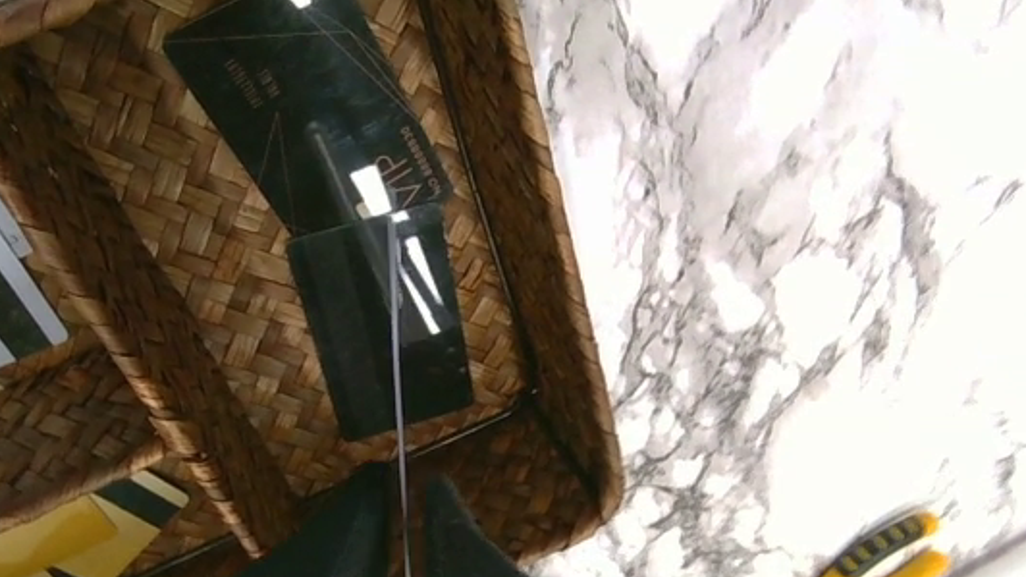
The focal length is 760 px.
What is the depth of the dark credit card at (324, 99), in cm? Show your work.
True size ≈ 5.3 cm
Edges: (232, 149), (388, 66)
Size in pixels = √((388 − 232)² + (149 − 66)²) = 177 px
Distance from the camera = focal length × true size ÷ size in pixels = 760 × 5.3 ÷ 177 = 22.8 cm
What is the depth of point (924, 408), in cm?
38.3
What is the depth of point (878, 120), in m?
0.286
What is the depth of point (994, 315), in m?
0.362
